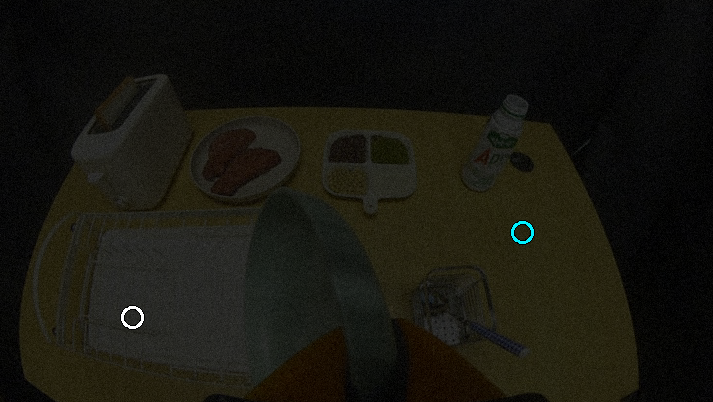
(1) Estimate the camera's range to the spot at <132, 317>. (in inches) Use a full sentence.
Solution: The distance between the camera and the spot at <132, 317> comes out to 13.5 in.
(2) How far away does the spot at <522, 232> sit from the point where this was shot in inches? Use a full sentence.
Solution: Seen from the camera, the spot at <522, 232> lies at a depth of 17.8 in.
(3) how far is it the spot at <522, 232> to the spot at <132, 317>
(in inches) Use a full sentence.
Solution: Measured in 3D, the distance from the spot at <522, 232> to the spot at <132, 317> is 23.9 in.
